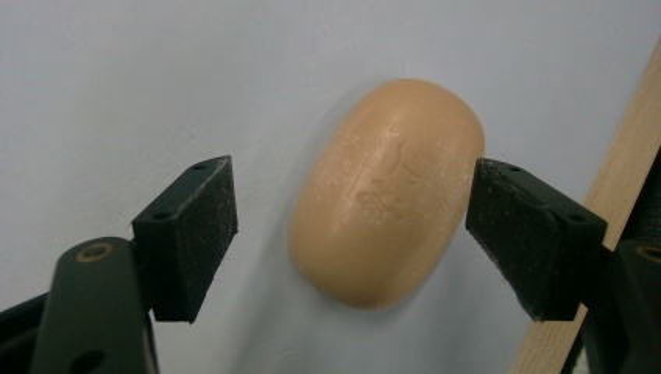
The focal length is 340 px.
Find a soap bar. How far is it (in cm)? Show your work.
Pixel: (385, 190)
Edges: (333, 298), (439, 87)
Size in pixels = √((439 − 333)² + (298 − 87)²) = 236 px
True size ≈ 9.2 cm
Depth = focal length × true size ÷ size in pixels = 340 × 9.2 ÷ 236 = 13.3 cm
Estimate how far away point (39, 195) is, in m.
0.15
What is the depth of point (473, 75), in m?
0.15
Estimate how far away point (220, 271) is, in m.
0.14
